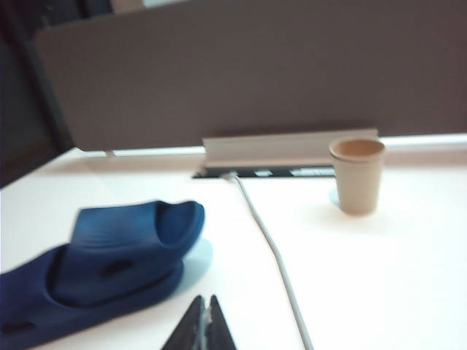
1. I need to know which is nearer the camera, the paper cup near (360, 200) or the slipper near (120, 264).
That would be the slipper.
